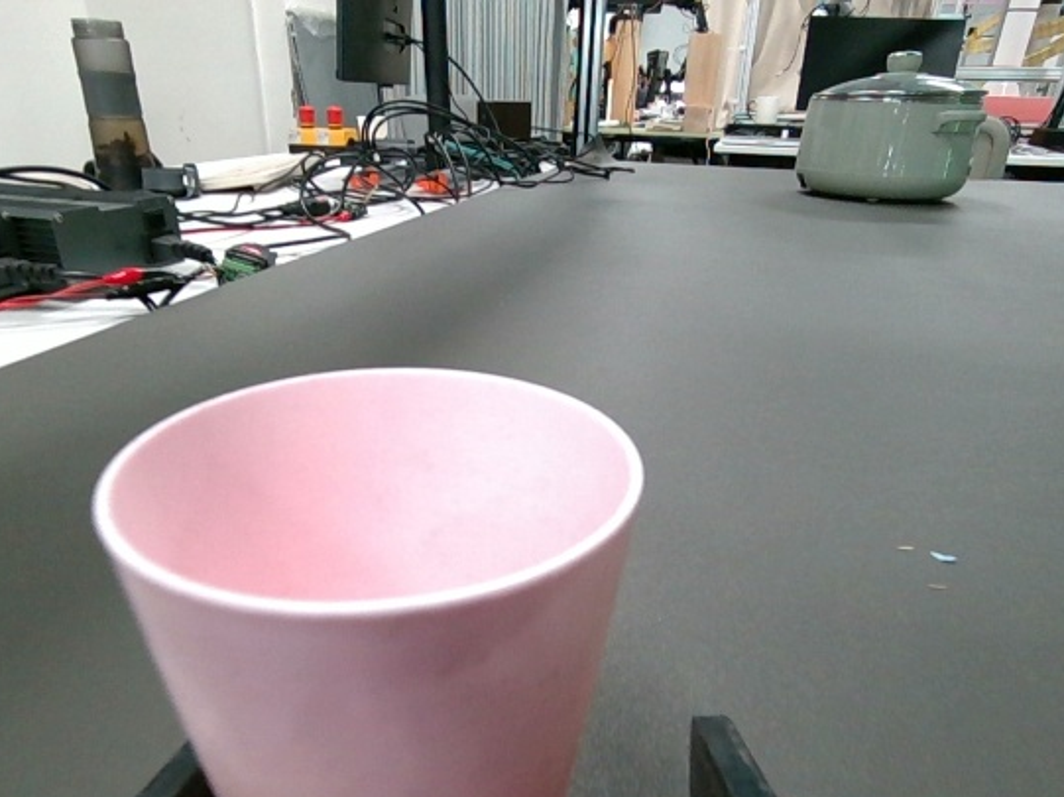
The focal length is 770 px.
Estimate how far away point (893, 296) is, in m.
0.578
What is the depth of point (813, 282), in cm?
61.5
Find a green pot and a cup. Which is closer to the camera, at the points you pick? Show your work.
Green pot: at (889, 132), depth ≈ 103.4 cm
Cup: at (378, 640), depth ≈ 8.0 cm
Comparison: 8.0 < 103.4
Closer: cup
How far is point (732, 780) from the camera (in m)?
0.125
